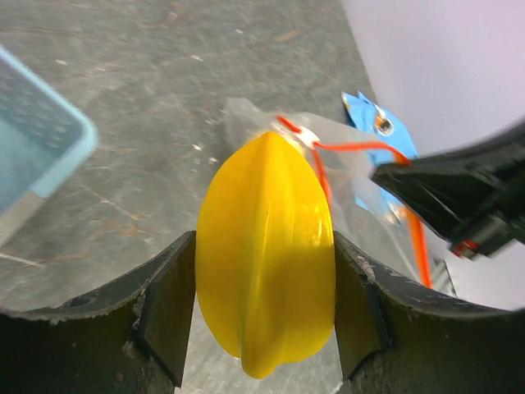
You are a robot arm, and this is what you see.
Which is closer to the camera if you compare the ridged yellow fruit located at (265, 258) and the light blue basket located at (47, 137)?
ridged yellow fruit
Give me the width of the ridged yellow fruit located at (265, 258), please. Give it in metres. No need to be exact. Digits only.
0.05
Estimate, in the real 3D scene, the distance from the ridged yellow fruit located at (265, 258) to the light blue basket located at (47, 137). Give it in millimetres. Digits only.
252
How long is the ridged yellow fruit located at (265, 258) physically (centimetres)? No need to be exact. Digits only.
9
